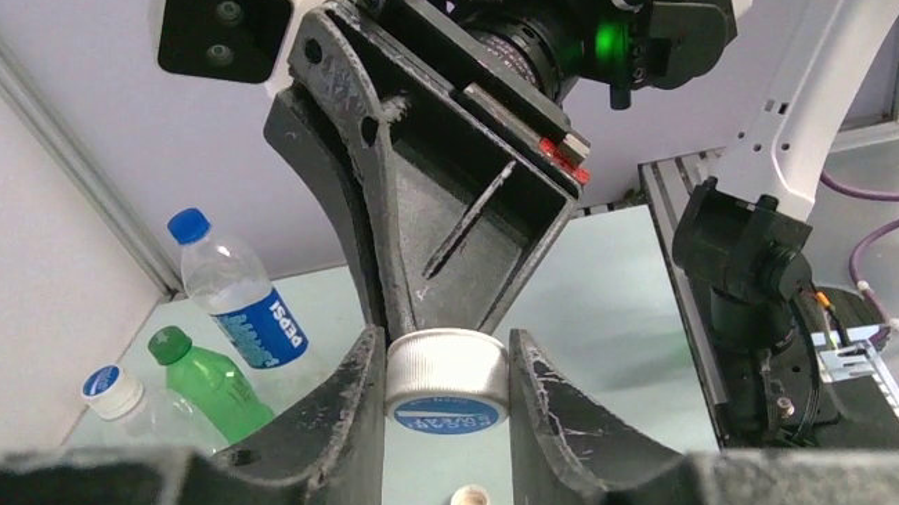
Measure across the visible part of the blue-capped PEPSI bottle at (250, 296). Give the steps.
Real span ≈ 6.3 cm
Edge pixels: (218, 324), (269, 280)
Apparent span = √((269 − 218)² + (324 − 280)²) = 67 px
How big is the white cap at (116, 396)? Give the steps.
Real span ≈ 3.4 cm
Edge pixels: (94, 373), (130, 410)
Apparent span = √((130 − 94)² + (410 − 373)²) = 52 px
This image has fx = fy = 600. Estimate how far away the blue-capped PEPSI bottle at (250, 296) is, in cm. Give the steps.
Depth = focal length × real span / apparent span = 600 × 6.3 / 67 = 56.4 cm
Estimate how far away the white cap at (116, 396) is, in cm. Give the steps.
Depth = focal length × real span / apparent span = 600 × 3.4 / 52 = 39.2 cm
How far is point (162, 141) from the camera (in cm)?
78.2
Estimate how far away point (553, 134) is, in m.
0.191
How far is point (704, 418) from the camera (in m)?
0.473
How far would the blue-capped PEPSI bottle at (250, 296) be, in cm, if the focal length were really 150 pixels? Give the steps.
Depth = focal length × real span / apparent span = 150 × 6.3 / 67 = 14.1 cm
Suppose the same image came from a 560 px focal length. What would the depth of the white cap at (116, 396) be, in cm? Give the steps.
Depth = focal length × real span / apparent span = 560 × 3.4 / 52 = 36.6 cm
